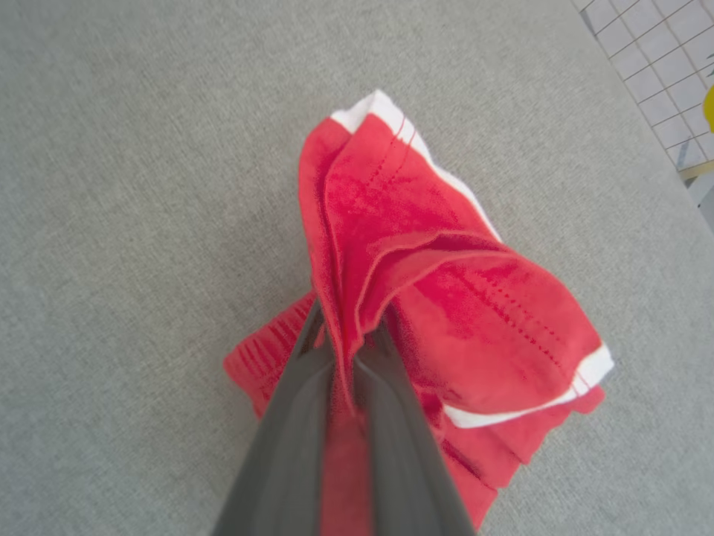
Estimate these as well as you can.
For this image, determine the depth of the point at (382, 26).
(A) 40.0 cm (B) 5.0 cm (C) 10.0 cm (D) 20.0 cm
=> D
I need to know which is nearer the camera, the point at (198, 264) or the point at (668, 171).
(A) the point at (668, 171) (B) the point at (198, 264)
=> B
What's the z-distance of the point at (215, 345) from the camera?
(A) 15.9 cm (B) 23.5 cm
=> A
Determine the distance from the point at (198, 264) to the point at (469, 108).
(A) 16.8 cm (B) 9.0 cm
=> A
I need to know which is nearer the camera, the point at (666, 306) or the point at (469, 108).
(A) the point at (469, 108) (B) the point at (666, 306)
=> A
